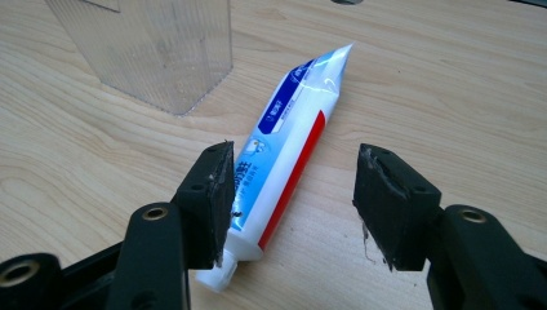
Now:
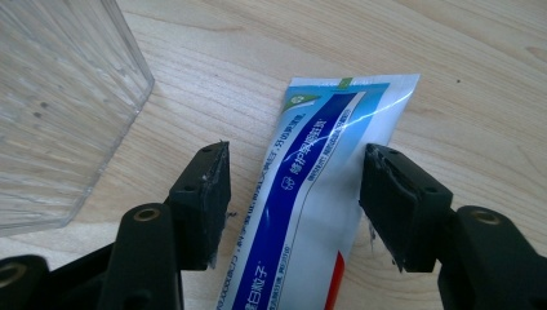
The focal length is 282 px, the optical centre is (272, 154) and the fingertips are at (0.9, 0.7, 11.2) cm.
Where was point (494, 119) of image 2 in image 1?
[423, 87]
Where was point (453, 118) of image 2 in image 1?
[397, 86]
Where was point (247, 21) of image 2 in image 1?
[280, 47]
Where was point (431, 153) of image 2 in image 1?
[383, 99]
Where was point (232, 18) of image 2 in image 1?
[273, 46]
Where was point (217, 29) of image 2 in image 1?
[265, 50]
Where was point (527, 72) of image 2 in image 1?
[442, 69]
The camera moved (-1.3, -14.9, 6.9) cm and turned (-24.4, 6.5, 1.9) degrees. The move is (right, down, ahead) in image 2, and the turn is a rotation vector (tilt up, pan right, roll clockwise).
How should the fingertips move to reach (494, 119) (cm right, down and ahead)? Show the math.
Same point in image 1: (423, 87)
Lens distortion: small
Without the rotation = (423, 87) rotated by (24.4, -6.5, -1.9) degrees = (407, -61)
Shift in y = -61 − 119 = -180 px
Pixels from centre = -61 − 154 = -215 px
Depth = (focal length × move down − pixels from centre × move ahead) ÷ shift = (282 × (-14.9) − (-215) × 6.9) ÷ (-180) = (-4201.8 − (-1483.5)) ÷ (-180) = -2718.3 ÷ (-180) = 15.1 cm
Right of the camera = (x − centre x) × depth ÷ focal length = (494 − 272) × 15.1 ÷ 282 = 11.9 cm
Down from the camera = (y − centre y) × depth ÷ focal length = (119 − 154) × 15.1 ÷ 282 = -1.9 cm
From the fingertips = (right, down, depth) − fingertips = (11.9, -1.9, 15.1) − (0.9, 0.7, 11.2) = (11.0, -2.6, 3.9) cm
Between the fingers? no
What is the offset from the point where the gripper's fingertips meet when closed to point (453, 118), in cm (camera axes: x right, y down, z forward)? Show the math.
Same point in image 1: (397, 86)
Lens distortion: small
Without the rotation = (397, 86) rotated by (24.4, -6.5, -1.9) degrees = (379, -63)
Shift in y = -63 − 118 = -181 px
Pixels from centre = -63 − 154 = -217 px
Depth = (focal length × move down − pixels from centre × move ahead) ÷ shift = (282 × (-14.9) − (-217) × 6.9) ÷ (-181) = (-4201.8 − (-1497.3)) ÷ (-181) = -2704.5 ÷ (-181) = 14.9 cm
Right of the camera ≈ 9.7 cm
Down from the camera ≈ -2.0 cm
From the fingertips = (right, down, depth) − fingertips = (9.7, -2.0, 14.9) − (0.9, 0.7, 11.2) = (8.8, -2.7, 3.7) cm
Between the fingers? no
